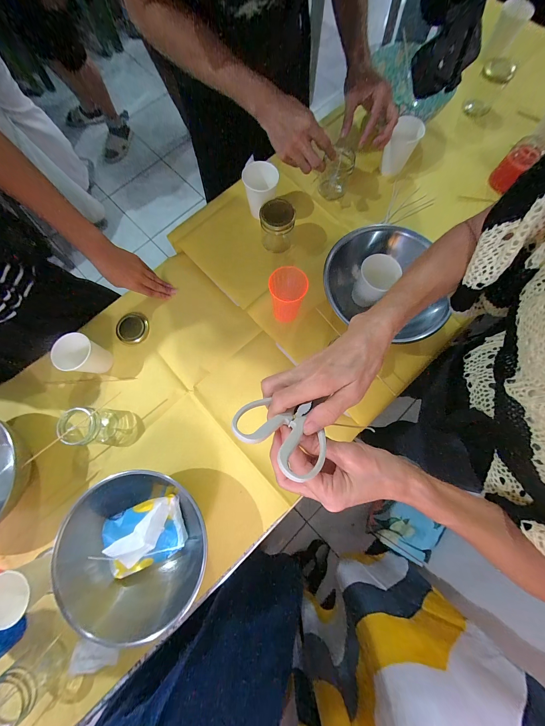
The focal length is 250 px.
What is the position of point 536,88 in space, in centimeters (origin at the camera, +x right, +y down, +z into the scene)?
(87.1, -90.6, 83.9)

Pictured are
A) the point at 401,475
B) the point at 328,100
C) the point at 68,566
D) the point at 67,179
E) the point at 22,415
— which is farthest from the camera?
the point at 328,100

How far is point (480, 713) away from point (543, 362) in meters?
0.551

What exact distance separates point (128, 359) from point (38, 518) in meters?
0.343

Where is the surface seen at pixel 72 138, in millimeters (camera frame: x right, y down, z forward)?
(-1208, -1360, 1538)

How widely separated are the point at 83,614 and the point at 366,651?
23.38 inches

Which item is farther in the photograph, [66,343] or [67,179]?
[67,179]

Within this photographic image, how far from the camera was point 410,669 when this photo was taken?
1.568 ft

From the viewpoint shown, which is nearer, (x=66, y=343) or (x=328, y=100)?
(x=66, y=343)

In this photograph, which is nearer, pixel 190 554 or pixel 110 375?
pixel 190 554

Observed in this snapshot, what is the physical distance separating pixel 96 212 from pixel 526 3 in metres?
1.632

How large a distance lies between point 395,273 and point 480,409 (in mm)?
274

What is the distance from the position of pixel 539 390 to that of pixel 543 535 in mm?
121

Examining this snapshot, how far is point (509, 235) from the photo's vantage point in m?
0.237

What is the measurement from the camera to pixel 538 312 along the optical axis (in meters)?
0.235

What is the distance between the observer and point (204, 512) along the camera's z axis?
483mm

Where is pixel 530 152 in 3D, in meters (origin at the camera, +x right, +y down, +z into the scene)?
(0.565, -0.462, 0.556)

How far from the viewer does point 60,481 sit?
0.507m

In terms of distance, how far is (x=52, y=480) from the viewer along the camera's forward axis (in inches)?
19.95

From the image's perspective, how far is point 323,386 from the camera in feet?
0.770

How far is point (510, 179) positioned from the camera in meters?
0.578

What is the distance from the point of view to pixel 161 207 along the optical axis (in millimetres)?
1338

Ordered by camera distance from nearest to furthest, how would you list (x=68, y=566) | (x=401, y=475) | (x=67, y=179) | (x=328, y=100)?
(x=401, y=475), (x=68, y=566), (x=67, y=179), (x=328, y=100)
